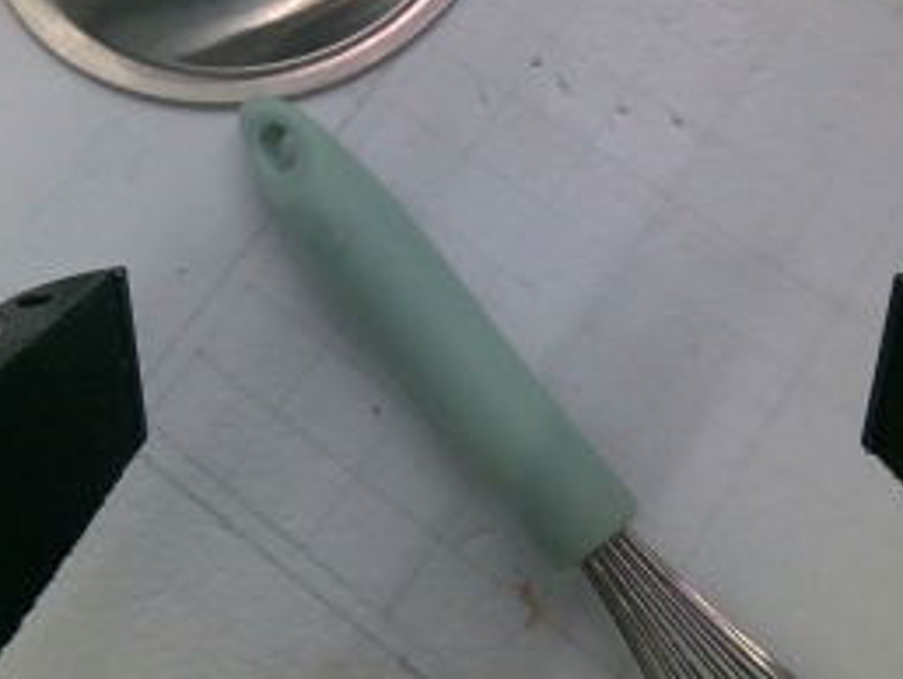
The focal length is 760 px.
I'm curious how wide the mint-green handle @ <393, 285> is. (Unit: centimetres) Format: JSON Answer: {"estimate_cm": 2.3}
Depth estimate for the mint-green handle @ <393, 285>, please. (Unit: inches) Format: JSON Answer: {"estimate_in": 6.6}
